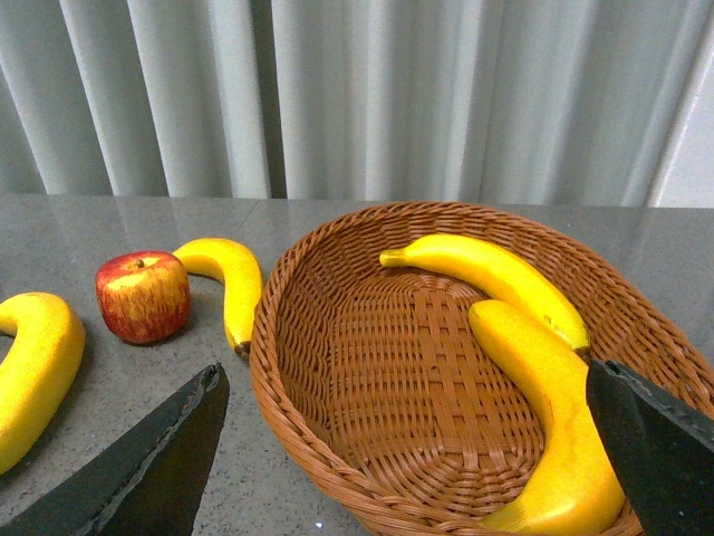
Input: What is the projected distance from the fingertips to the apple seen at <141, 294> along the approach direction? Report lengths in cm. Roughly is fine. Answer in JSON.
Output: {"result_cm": 20}
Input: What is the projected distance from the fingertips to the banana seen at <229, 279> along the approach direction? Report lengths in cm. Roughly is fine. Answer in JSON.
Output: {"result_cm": 25}
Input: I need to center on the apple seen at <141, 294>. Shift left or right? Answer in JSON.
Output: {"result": "left"}
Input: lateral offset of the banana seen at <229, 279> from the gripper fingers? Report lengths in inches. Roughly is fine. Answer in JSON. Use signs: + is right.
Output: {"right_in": -5}
